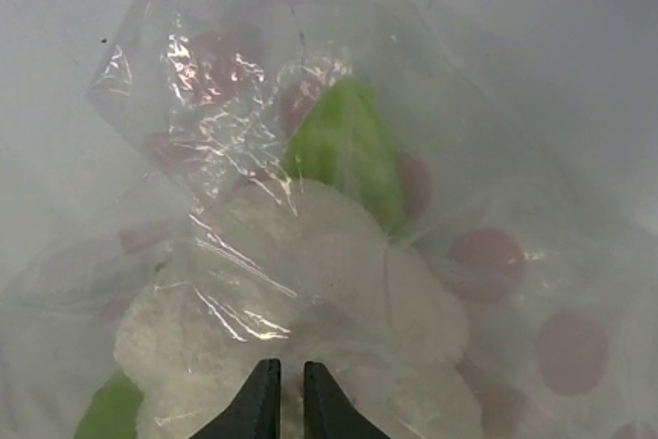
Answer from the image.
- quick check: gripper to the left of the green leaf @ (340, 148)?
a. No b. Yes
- b. Yes
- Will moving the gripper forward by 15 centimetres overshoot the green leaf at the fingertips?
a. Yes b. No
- a. Yes
